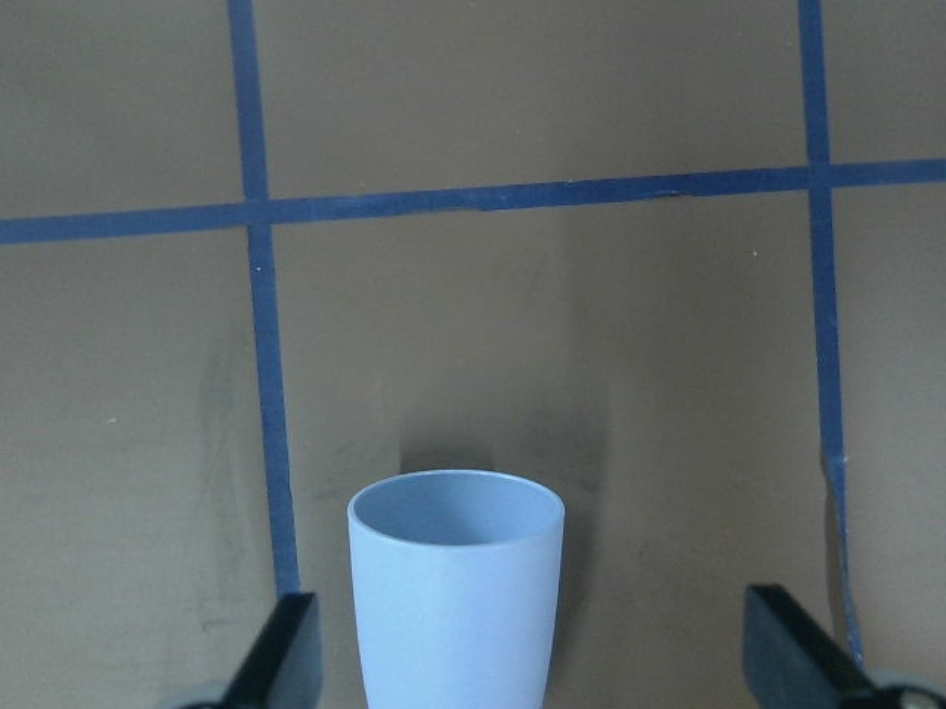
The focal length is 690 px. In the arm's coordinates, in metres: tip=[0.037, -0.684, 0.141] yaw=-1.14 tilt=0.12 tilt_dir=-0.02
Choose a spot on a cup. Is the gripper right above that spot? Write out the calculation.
Cup: pixel (451, 643)
Going straight down, the gripper lands at: (505, 538)
Gap right in the image ≈ -0.018 m
Gap up in the image ≈ -0.035 m
Image right, in the arm's axes = (cos(yaw), sin(yaw)) = (cos(-1.14), sin(-1.14)) = (0.418, -0.909)
Image up, in the arm's axes = (-sin(yaw), cos(yaw)) = (0.909, 0.418)
Move = gap right × image right + gap up × image up = -0.018 × (0.418, -0.909) + (-0.035) × (0.909, 0.418) = (-0.039, 0.002) m
Target = tip + move = (0.037, -0.684) + (-0.039, 0.002) = (-0.002, -0.682) m
Length of the move = √((-0.039)² + 0.002²) = 0.039 m
Lined up (within 0.02 m)? 0.039 ≥ 0.02, so no
